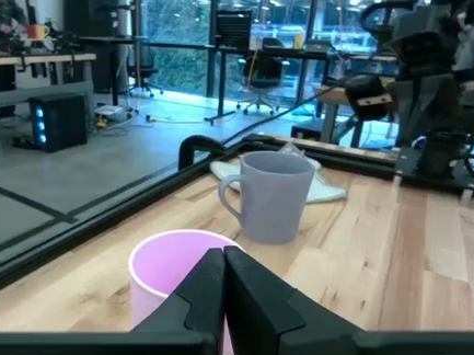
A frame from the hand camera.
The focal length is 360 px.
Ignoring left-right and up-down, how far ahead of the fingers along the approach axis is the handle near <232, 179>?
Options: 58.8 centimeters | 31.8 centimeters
31.8 centimeters
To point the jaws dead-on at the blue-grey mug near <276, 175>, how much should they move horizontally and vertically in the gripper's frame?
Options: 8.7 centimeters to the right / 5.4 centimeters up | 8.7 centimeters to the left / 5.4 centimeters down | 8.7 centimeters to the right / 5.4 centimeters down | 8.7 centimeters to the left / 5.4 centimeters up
8.7 centimeters to the right / 5.4 centimeters down
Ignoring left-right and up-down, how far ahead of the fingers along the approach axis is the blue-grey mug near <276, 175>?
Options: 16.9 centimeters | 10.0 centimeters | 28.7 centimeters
28.7 centimeters
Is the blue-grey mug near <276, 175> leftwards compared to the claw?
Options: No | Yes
No
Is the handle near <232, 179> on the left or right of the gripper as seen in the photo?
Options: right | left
right
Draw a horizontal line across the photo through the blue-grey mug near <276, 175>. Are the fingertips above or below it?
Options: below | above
below
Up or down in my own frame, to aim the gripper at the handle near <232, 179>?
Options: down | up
down
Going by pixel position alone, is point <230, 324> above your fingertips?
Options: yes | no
no
